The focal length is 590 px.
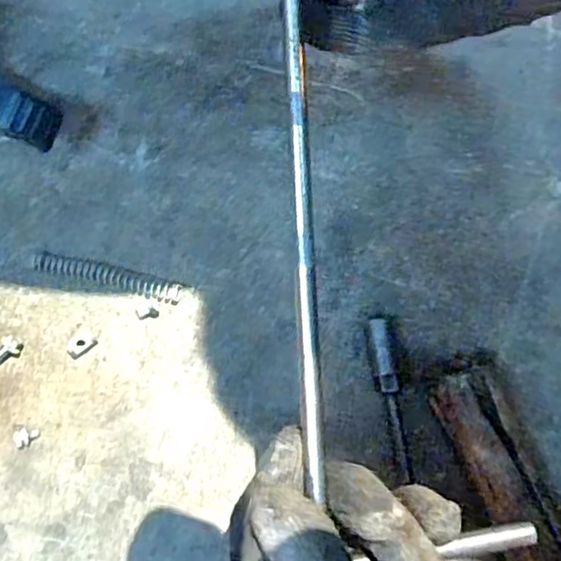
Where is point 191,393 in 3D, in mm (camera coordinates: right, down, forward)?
(-63, 78, 420)

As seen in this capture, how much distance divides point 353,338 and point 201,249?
0.13 metres

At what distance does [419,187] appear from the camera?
46.8 cm

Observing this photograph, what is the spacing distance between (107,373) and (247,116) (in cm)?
23.0

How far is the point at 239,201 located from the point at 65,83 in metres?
0.18

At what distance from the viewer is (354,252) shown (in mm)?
453

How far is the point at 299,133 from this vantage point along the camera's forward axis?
235mm

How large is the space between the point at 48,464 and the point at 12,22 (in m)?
0.38

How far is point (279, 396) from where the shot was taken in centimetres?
42.1

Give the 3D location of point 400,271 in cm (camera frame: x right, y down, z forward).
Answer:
(8.9, -0.8, 45.1)

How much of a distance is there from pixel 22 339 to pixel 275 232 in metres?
0.20

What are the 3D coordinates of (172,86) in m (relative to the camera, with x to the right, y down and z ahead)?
(-0.091, -0.164, 0.485)

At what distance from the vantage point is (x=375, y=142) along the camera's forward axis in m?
0.48

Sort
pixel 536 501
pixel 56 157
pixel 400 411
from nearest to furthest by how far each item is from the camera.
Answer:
1. pixel 536 501
2. pixel 400 411
3. pixel 56 157

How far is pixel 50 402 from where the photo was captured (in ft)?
1.35

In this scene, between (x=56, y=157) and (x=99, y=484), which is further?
(x=56, y=157)

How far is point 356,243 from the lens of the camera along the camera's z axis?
1.491 feet

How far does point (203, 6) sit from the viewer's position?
0.51 metres

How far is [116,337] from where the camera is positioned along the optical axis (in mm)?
424

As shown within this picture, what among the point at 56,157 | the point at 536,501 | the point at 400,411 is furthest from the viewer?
the point at 56,157

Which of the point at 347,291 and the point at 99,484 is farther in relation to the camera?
the point at 347,291

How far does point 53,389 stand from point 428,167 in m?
0.33
